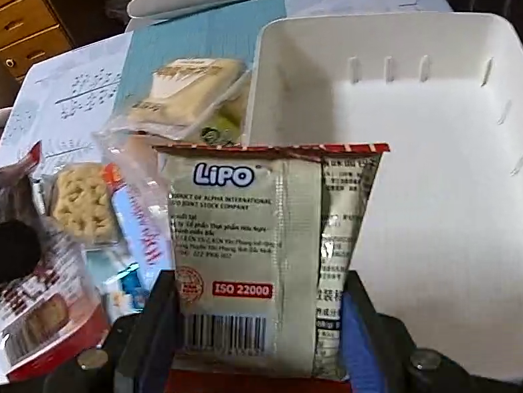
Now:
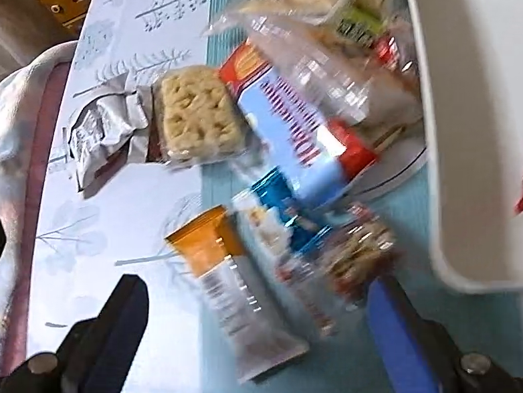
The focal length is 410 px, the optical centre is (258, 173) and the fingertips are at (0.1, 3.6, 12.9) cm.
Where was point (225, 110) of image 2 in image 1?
[104, 206]
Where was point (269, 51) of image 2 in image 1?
[123, 171]
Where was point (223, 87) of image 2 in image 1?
[105, 185]
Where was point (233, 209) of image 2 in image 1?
[105, 290]
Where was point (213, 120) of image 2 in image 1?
[93, 214]
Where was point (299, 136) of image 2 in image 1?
[147, 238]
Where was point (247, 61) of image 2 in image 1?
[116, 170]
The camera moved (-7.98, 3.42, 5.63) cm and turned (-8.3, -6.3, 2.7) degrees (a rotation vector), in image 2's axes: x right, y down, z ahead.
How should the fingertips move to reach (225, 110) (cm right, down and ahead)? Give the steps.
Same point in image 1: (104, 206)
Lens distortion: too large to triangulate
Depth: about 33.9 cm
Right of the camera = (x - centre x) * depth / focal length = (225 - 258) * 33.9 / 410 = -2.7 cm
Down from the camera = (y - centre y) * depth / focal length = (110 - 173) * 33.9 / 410 = -5.2 cm
From the fingertips = (right, down, depth) - fingertips = (-2.7, -5.2, 33.9) - (0.1, 3.6, 12.9) = (-2.8, -8.8, 21.0) cm
If I closed now, would that point be between the fingertips? no
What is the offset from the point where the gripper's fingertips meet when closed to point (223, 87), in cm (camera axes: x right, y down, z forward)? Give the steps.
Same point in image 1: (105, 185)
Lens distortion: too large to triangulate
Depth: about 34.8 cm
Right of the camera = (x - centre x) * depth / focal length = (223 - 258) * 34.8 / 410 = -3.0 cm
Down from the camera = (y - centre y) * depth / focal length = (87 - 173) * 34.8 / 410 = -7.3 cm
From the fingertips = (right, down, depth) - fingertips = (-3.0, -7.3, 34.8) - (0.1, 3.6, 12.9) = (-3.1, -10.9, 21.9) cm
If I closed now, would that point be between the fingertips? no
